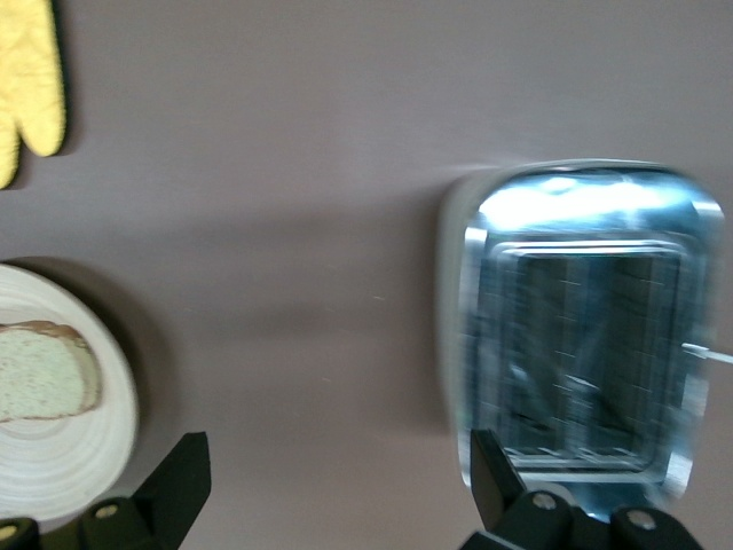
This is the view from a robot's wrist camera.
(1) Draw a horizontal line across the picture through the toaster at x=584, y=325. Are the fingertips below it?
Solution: yes
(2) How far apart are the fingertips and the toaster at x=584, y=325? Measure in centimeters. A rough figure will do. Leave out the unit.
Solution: 20
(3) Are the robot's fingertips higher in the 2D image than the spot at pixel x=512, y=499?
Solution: yes
